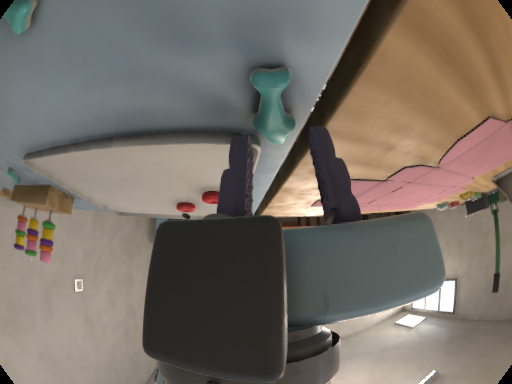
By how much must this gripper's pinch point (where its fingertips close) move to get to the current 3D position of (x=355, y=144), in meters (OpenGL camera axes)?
(0.094, 0.013, -0.036)

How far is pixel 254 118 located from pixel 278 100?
0.082ft

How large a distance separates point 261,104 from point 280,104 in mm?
11

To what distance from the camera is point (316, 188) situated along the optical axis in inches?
10.36

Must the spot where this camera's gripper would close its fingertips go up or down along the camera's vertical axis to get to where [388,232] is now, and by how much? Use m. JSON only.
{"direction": "down", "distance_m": 0.044}

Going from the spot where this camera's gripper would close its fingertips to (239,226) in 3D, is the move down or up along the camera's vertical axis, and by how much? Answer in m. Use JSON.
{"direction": "down", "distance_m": 0.038}

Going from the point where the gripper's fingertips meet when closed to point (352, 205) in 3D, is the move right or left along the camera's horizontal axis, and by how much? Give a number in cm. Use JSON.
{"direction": "right", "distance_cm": 4.3}

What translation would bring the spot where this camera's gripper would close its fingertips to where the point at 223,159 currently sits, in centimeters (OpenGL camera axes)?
(-2.8, -0.1, -5.3)

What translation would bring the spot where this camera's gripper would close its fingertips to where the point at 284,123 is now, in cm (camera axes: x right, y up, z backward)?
(2.0, 1.2, 0.4)

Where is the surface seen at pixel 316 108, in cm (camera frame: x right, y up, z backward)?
(5.1, 7.0, -13.9)

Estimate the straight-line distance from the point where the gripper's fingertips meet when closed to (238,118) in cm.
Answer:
2.3

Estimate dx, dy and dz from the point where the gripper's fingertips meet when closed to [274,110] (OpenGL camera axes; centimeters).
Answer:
(1.3, 1.5, 1.7)

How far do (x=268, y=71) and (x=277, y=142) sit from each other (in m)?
0.056

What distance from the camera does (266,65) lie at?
8.1cm

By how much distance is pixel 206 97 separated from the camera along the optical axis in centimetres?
10.0

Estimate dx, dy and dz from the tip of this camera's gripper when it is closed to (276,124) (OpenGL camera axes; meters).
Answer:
(0.015, 0.010, 0.005)

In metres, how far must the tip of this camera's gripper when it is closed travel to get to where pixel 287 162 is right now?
0.116

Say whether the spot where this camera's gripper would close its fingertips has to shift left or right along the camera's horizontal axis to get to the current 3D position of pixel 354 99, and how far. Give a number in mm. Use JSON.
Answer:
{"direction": "right", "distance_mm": 67}

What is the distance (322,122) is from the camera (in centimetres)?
13.1

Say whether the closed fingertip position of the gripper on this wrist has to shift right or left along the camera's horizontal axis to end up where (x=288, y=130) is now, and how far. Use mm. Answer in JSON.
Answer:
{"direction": "right", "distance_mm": 23}
